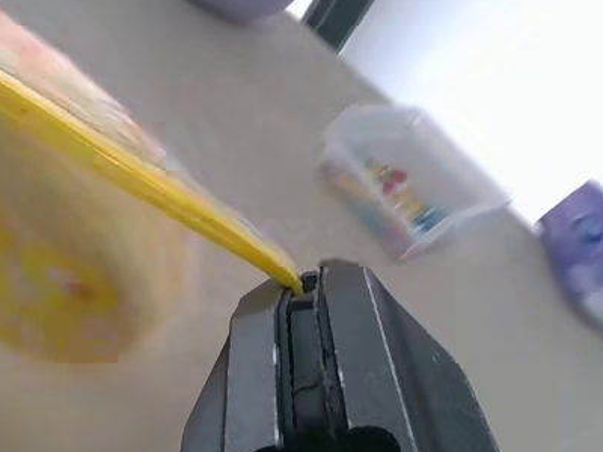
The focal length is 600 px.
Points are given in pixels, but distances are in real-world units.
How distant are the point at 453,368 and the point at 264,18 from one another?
20.72 inches

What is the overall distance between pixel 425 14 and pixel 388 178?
502 millimetres

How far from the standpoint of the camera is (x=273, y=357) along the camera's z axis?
7.1cm

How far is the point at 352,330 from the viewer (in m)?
0.071

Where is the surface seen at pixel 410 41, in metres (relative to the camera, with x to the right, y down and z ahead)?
(0.151, -0.257, 0.852)

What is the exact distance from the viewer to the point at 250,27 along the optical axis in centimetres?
51.3

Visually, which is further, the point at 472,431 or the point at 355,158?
the point at 355,158

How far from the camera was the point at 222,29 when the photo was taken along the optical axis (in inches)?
18.65

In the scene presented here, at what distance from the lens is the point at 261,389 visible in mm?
67

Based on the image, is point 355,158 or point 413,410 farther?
point 355,158

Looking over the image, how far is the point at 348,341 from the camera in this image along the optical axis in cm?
6.9

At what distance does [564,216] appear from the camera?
55.8cm

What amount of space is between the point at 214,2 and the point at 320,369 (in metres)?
0.468

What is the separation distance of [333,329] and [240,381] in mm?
13

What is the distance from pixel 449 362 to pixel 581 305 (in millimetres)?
472

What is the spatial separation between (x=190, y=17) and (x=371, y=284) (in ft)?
1.384

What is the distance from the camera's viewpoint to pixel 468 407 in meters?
0.064

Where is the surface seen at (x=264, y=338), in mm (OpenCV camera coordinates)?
(-5, 14, 74)

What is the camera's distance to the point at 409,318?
7.5 centimetres

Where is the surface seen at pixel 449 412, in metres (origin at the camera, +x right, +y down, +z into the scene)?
(0.015, 0.019, 0.063)
